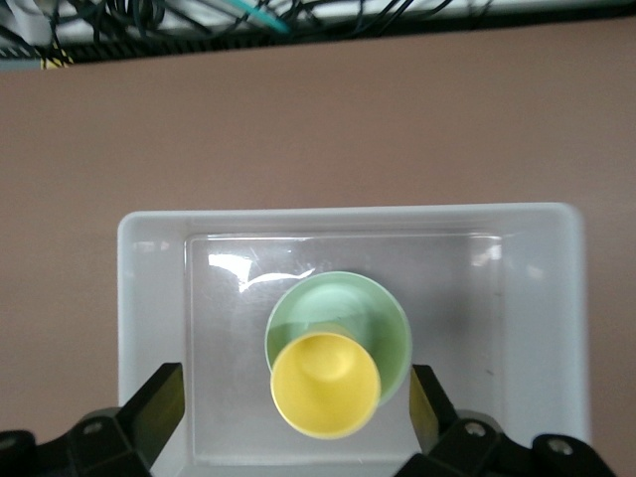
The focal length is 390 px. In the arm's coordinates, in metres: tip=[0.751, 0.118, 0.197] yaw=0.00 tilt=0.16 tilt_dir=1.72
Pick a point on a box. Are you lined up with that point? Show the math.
Box: pixel (150, 297)
Where the gripper would land: (312, 335)
Offset right in the picture ≈ -0.126 m
Offset up in the picture ≈ 0.031 m
Picture right, in the arm's axes = (cos(yaw), sin(yaw)) = (cos(0.00), sin(0.00)) = (1.000, 0.000)
Picture up, in the arm's axes = (-sin(yaw), cos(yaw)) = (0.000, 1.000)
Move = offset right · picture right + offset up · picture up = -0.126 · (1.000, 0.000) + 0.031 · (0.000, 1.000) = (-0.126, 0.031) m
Goal = tip + move = (0.751, 0.118) + (-0.126, 0.031) = (0.625, 0.149) m
Length of the move = √((-0.126)² + 0.031²) = 0.130 m
Lined up (within 0.02 m)? 0.130 ≥ 0.02, so no
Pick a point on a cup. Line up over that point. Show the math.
Cup: pixel (326, 387)
Where the gripper would land: (312, 335)
Offset right in the picture ≈ 0.010 m
Offset up in the picture ≈ -0.050 m
Picture right, in the arm's axes = (cos(yaw), sin(yaw)) = (cos(0.00), sin(0.00)) = (1.000, 0.000)
Picture up, in the arm's axes = (-sin(yaw), cos(yaw)) = (0.000, 1.000)
Move = offset right · picture right + offset up · picture up = 0.010 · (1.000, 0.000) + (-0.050) · (0.000, 1.000) = (0.010, -0.050) m
Goal = tip + move = (0.751, 0.118) + (0.010, -0.050) = (0.761, 0.068) m
Length of the move = √(0.010² + (-0.050)²) = 0.051 m
Lined up to begin with (within 0.02 m)? 0.051 ≥ 0.02, so no
